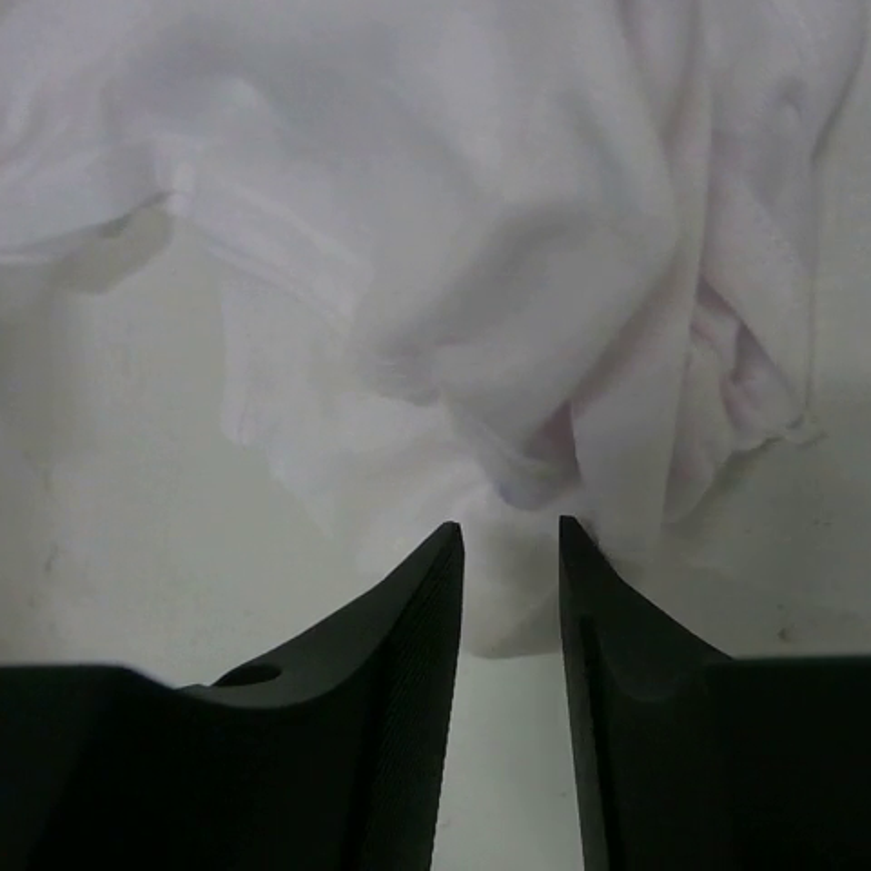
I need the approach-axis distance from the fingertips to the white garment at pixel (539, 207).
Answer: 1.7 inches.
